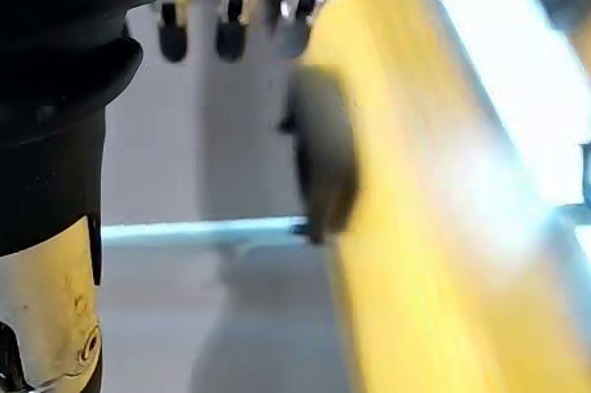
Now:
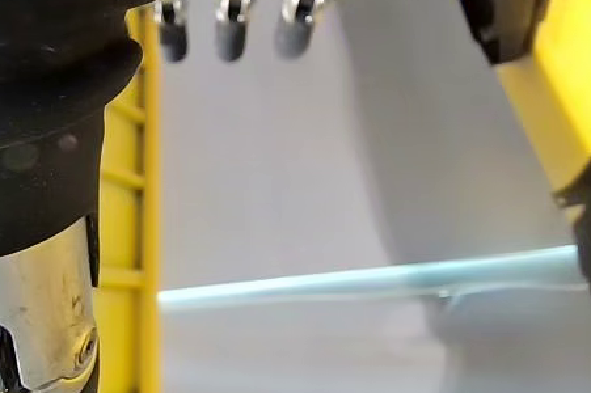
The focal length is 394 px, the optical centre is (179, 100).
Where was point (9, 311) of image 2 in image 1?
on the gripper
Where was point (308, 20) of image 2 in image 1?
on the gripper
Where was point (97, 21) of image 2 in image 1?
on the gripper
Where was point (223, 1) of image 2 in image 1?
on the gripper
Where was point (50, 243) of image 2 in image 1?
on the gripper
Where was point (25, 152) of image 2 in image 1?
on the gripper
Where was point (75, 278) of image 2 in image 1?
on the gripper
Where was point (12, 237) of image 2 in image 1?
on the gripper
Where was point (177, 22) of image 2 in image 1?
on the gripper
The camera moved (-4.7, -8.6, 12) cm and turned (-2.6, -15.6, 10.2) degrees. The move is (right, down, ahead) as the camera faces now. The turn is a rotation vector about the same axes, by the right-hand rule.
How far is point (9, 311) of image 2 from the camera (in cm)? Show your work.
In image 1: it moves with the camera, so can't triangulate
Estimated depth ≈ 8.2 cm
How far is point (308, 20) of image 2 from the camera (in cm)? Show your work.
In image 1: it moves with the camera, so can't triangulate
Estimated depth ≈ 17.2 cm
